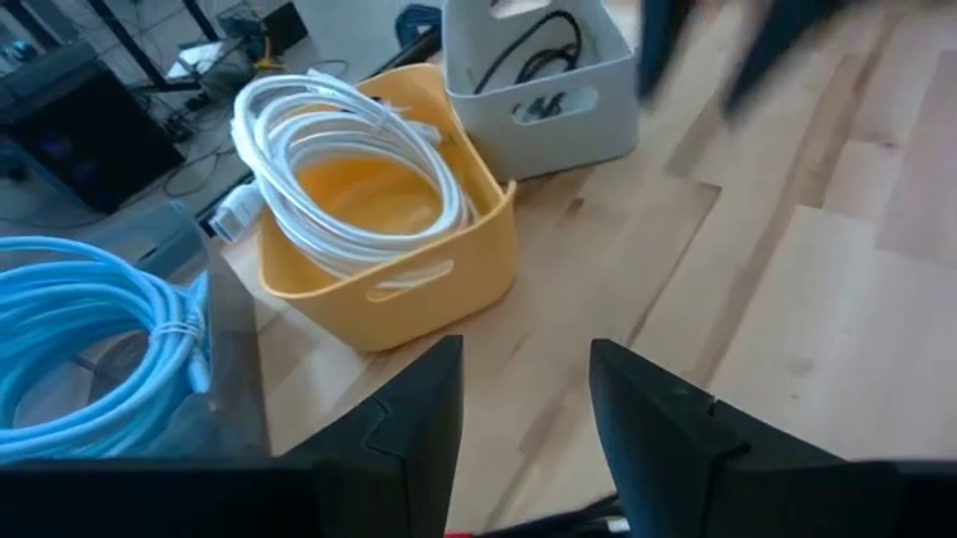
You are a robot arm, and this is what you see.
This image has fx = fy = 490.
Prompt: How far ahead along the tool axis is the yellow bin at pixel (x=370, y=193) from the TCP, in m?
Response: 0.311 m

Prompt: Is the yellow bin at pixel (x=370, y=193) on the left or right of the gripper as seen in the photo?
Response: left

